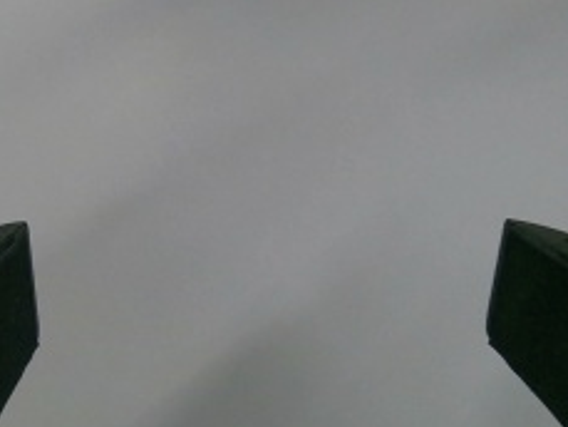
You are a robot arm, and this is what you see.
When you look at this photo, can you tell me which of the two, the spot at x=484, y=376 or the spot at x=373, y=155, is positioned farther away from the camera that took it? spot at x=373, y=155
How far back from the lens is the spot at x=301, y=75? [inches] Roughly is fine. 8
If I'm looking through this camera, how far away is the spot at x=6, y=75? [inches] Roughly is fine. 9
